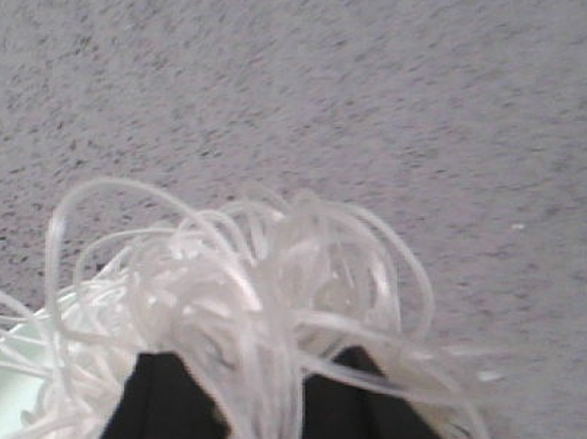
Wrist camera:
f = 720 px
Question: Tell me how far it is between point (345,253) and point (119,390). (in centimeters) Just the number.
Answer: 5.5

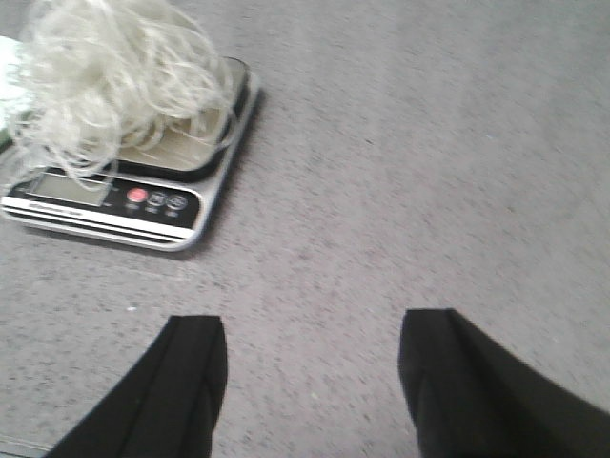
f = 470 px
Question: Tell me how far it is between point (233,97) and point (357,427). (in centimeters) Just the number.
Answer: 26.3

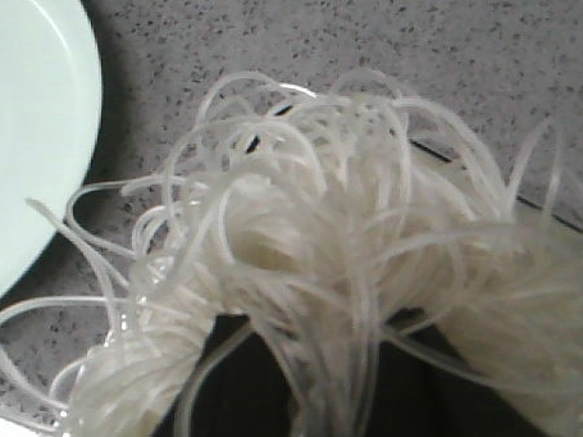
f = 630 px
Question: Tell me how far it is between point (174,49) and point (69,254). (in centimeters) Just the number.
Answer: 8.6

